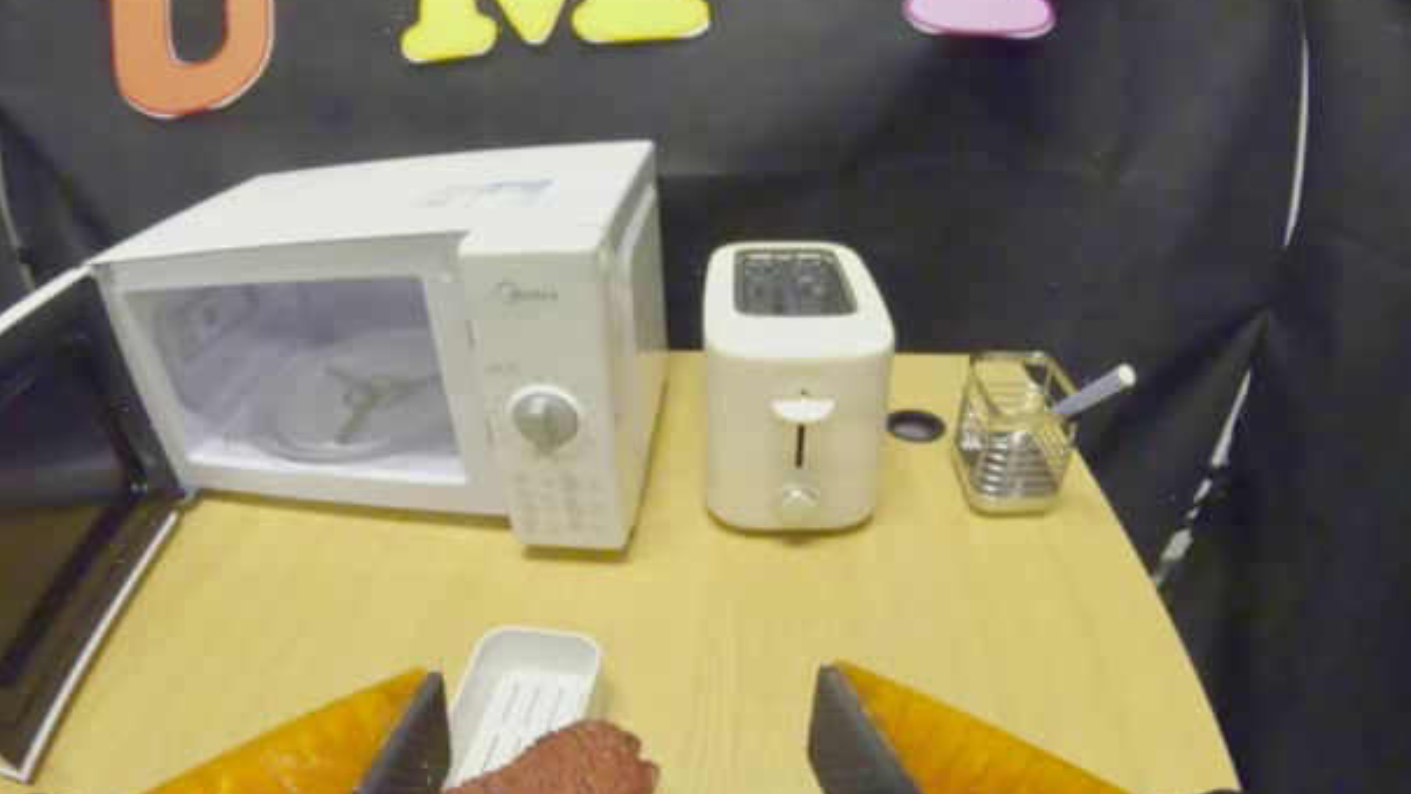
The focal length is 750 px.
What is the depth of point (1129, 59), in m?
0.625
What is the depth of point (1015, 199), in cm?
75.0
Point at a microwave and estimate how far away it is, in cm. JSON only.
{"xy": [342, 337], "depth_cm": 72.9}
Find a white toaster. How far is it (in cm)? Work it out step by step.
Pixel: (797, 337)
Edge pixels: (706, 385), (886, 385)
Size in pixels = 886 - 706 = 180 px
Actual size: about 11.8 cm
Depth = focal length * actual size / size in pixels = 750 * 11.8 / 180 = 49.2 cm
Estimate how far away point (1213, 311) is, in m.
0.739
